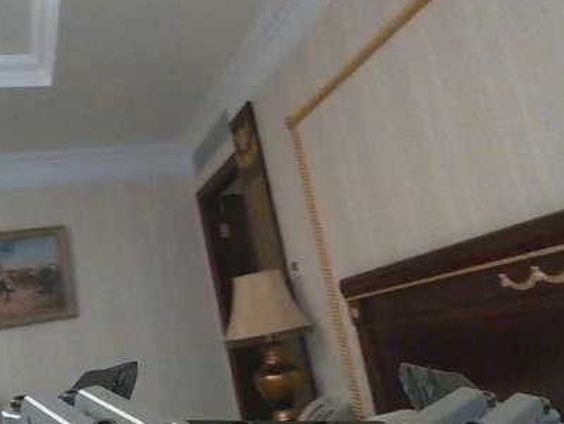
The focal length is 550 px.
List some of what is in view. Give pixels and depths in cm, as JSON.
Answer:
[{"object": "headboard", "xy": [529, 329], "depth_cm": 153.4}, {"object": "table lamp", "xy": [265, 329], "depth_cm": 245.9}]

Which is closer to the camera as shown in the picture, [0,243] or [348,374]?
[348,374]

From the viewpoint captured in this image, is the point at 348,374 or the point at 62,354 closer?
the point at 348,374

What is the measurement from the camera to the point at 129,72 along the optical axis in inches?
114.69

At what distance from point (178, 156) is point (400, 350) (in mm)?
2520

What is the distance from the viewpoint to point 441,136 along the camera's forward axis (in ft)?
5.99

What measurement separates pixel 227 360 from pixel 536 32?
9.655ft

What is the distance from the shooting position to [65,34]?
8.001 ft

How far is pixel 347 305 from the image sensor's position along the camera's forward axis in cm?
227.3

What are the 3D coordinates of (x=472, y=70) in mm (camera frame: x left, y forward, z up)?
(-558, 1687, 413)

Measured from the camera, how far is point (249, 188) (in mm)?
3148

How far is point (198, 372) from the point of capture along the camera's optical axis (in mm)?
3693

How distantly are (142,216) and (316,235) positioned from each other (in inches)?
67.23

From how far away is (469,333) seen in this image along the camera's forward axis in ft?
5.68

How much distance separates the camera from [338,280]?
8.005 ft

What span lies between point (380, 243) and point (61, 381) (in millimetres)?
2300

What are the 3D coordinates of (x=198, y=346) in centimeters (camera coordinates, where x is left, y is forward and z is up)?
(58.0, 374.4, -93.5)
